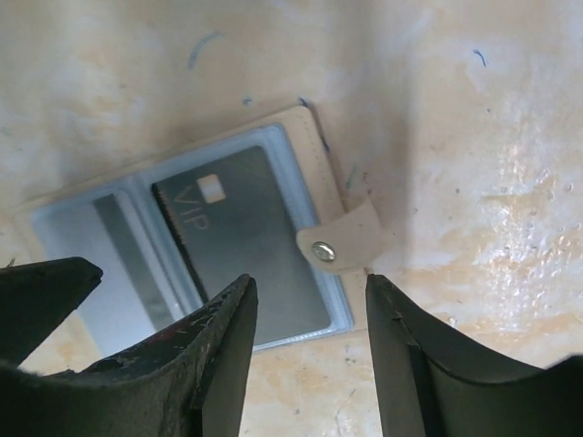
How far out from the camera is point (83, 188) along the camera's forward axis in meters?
0.21

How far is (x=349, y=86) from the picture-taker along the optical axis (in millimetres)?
164

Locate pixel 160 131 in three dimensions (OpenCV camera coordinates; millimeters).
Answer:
(-56, -38, 191)

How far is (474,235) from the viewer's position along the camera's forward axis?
0.17m

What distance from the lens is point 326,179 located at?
17.4cm

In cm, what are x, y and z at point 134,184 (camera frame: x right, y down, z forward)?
(-6.8, -1.5, 19.2)

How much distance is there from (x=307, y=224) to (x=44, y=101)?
0.436 feet

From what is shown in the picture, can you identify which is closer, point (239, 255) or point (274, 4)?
point (274, 4)

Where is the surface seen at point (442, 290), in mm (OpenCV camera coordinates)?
(65, 31, 178)

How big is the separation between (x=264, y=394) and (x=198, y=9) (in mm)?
181

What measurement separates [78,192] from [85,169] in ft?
0.04

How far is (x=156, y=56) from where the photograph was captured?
0.593 feet

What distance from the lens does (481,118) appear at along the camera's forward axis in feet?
0.51

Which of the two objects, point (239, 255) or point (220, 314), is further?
point (239, 255)

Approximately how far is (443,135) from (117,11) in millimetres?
141

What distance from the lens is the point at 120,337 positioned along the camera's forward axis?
0.22 m

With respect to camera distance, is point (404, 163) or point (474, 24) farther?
point (404, 163)

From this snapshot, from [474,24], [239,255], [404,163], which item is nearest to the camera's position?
[474,24]

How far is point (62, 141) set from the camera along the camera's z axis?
0.672ft

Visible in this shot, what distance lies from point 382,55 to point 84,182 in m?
0.15

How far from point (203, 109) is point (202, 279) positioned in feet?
0.24

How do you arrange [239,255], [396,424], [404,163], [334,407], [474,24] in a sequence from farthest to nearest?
[334,407]
[239,255]
[404,163]
[474,24]
[396,424]

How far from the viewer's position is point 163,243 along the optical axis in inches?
7.72
